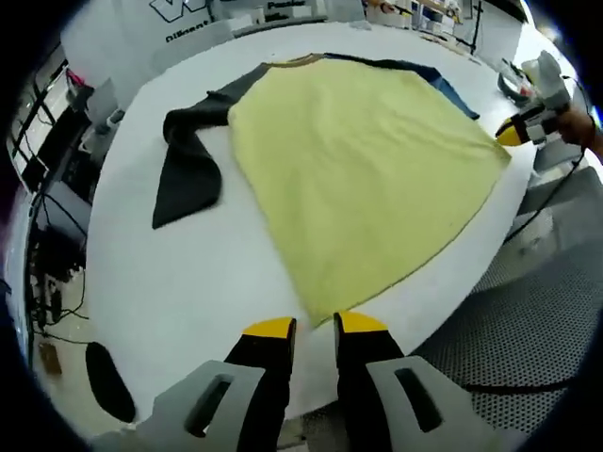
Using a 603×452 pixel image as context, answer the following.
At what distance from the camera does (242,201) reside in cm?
16.2

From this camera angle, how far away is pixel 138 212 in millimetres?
180

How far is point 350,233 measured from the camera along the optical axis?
0.457ft

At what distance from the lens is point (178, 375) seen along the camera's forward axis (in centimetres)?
11.1

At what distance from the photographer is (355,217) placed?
14.3cm

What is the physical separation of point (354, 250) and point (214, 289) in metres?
0.110

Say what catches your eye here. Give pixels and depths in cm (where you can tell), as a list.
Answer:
- perforated metal floor [538, 330]
- round white table [189, 274]: 14.4 cm
- yellow shirt [359, 160]: 15.8 cm

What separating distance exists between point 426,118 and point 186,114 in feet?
0.973

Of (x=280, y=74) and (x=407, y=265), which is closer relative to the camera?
(x=407, y=265)

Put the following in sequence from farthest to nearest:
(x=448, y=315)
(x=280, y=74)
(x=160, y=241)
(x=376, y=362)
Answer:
1. (x=280, y=74)
2. (x=160, y=241)
3. (x=448, y=315)
4. (x=376, y=362)

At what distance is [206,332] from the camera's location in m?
0.126

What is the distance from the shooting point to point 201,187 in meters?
0.171

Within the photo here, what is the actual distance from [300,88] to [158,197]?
0.212 meters

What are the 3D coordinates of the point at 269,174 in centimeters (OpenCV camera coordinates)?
(-3.1, -4.4, 16.7)

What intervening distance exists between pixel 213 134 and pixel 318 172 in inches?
5.75

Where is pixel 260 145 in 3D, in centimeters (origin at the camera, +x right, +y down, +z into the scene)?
(-4.4, -7.8, 17.9)

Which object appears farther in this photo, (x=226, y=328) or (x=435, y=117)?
(x=435, y=117)

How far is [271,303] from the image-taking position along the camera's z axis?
0.130 metres
